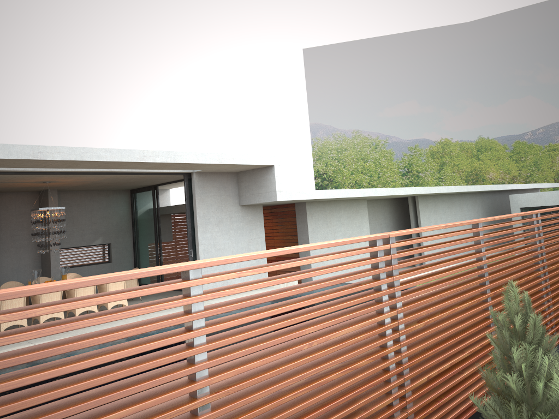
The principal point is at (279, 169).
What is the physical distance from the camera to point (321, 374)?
3204 mm

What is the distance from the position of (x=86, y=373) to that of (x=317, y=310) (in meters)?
1.51

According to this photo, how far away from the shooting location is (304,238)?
15251 millimetres

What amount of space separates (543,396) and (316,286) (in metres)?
1.89

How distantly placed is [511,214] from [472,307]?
1577 millimetres

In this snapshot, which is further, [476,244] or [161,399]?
[476,244]

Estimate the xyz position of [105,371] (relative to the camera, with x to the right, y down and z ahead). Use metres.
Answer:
(-0.79, 0.92, 2.20)

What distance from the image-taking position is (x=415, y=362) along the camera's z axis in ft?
12.7

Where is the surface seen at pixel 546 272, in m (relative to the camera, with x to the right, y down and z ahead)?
(3.55, 1.38, 6.41)

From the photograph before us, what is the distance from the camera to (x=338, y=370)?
10.7ft

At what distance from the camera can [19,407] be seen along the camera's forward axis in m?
1.88

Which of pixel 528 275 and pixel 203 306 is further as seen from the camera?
pixel 528 275

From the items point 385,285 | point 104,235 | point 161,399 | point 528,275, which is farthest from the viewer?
point 104,235

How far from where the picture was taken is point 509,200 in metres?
27.3

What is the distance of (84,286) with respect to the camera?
211 cm

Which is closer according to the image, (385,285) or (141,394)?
(141,394)

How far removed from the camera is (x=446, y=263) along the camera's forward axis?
14.6ft

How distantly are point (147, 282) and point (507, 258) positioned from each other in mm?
12256

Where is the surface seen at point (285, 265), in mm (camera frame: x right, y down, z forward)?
(36, 601, 2991)

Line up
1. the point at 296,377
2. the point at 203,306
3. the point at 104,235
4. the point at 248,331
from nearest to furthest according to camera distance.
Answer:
the point at 203,306, the point at 248,331, the point at 296,377, the point at 104,235

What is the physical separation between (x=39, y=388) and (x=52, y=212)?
12.9 meters

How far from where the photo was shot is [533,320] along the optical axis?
11.2ft

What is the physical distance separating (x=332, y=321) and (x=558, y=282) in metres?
5.05
